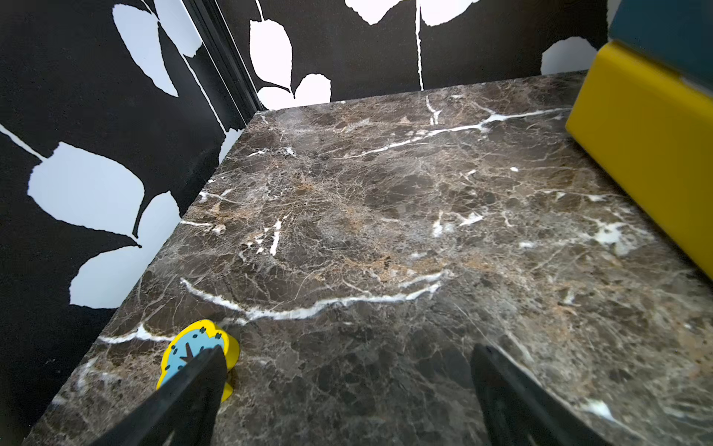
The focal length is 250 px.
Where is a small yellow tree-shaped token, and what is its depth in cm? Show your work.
Location: (201, 335)
Endpoints: (162, 358), (236, 340)
Apparent size = sqrt((236 - 162)^2 + (358 - 340)^2) = 76 px
Physical size: about 5.0 cm
Depth = focal length * physical size / apparent size = 250 * 5.0 / 76 = 16.4 cm
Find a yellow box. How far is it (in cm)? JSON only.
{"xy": [640, 121], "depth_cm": 16.9}
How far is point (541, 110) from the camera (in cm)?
28.1
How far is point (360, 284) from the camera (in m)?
0.192
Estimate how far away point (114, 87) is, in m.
0.263
